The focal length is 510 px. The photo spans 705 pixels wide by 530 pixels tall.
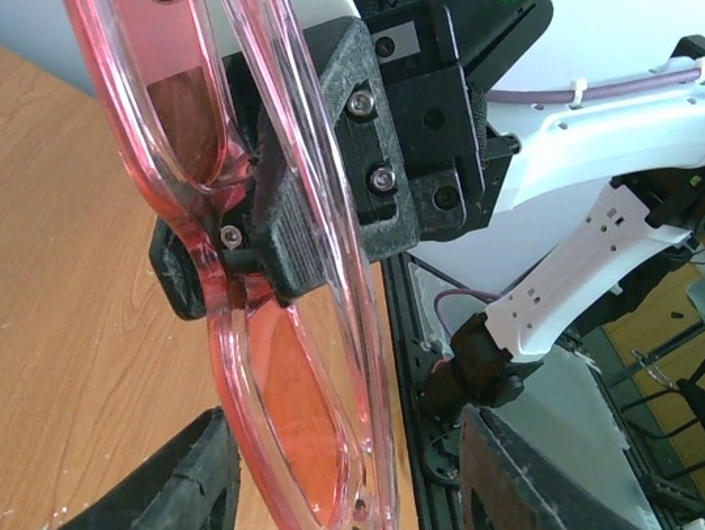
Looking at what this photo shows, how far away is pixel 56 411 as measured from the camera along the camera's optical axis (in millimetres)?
358

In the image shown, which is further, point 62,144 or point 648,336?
point 648,336

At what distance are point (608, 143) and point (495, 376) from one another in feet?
0.973

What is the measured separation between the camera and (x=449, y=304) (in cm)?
84.6

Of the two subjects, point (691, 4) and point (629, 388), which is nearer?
point (691, 4)

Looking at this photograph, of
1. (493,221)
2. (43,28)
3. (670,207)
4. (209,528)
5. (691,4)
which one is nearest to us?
(209,528)

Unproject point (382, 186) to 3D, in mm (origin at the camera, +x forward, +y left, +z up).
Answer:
(137, -8, 21)

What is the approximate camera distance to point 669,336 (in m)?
3.021

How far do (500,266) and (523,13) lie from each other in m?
0.741

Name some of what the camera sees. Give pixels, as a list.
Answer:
- sunglasses (300, 401)

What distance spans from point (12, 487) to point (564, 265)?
0.455 metres

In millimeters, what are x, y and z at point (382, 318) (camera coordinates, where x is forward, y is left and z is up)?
(704, -41, -73)

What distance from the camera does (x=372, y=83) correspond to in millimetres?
131

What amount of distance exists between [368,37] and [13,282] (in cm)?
39.1

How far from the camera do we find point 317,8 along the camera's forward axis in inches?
5.28

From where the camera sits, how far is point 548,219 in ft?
2.799

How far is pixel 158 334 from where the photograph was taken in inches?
17.95

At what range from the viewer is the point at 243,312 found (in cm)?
9.1
